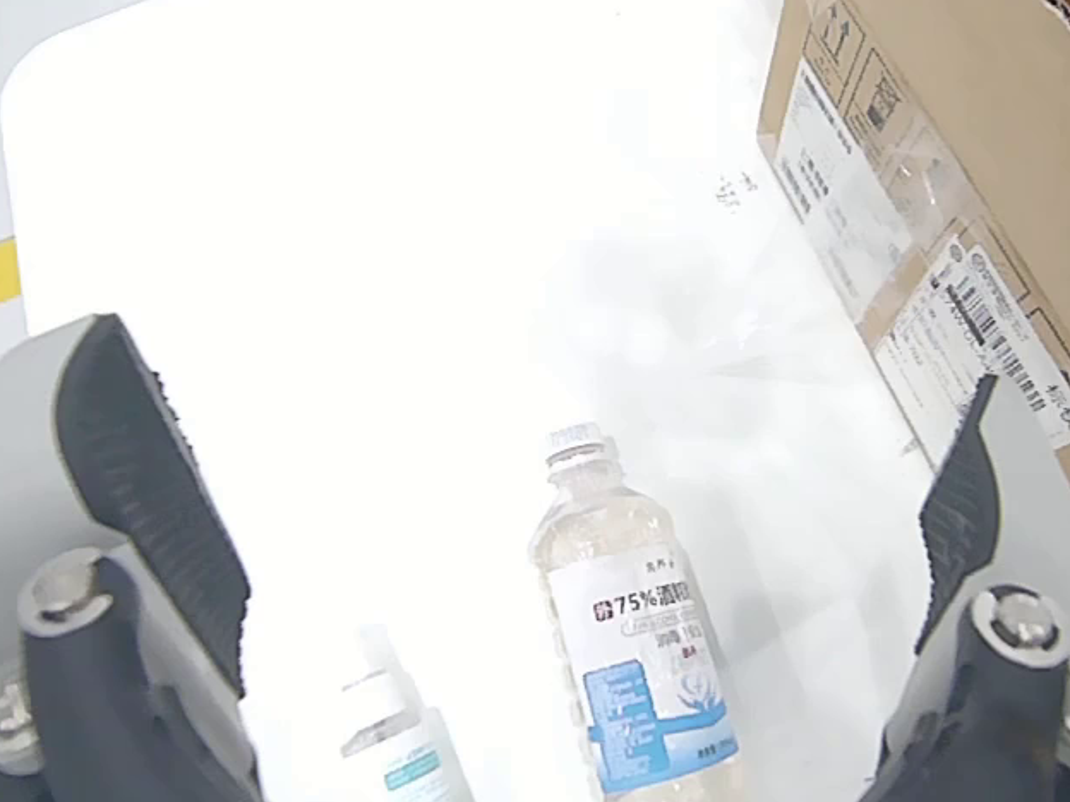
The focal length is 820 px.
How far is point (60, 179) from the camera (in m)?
0.501
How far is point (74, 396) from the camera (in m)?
0.101
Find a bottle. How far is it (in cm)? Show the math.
Position in the image: (628, 616)
Opposite edges: (563, 654), (704, 618)
Apparent size = √((704 − 563)² + (654 − 618)²) = 146 px
Physical size ≈ 6.1 cm
Distance from the camera = focal length × physical size / apparent size = 820 × 6.1 / 146 = 34.3 cm
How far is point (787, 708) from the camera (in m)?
0.380
